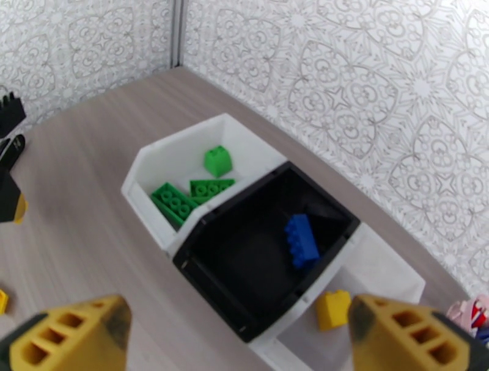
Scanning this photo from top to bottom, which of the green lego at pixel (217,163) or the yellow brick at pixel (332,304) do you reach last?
the yellow brick
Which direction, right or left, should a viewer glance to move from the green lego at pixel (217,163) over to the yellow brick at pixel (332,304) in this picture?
right
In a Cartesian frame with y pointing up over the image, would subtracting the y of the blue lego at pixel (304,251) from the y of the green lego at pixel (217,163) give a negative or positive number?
positive
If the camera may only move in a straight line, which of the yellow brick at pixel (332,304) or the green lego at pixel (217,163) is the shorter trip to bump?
the yellow brick
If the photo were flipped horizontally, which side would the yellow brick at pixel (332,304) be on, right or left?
left
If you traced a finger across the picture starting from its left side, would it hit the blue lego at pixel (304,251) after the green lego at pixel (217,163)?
yes
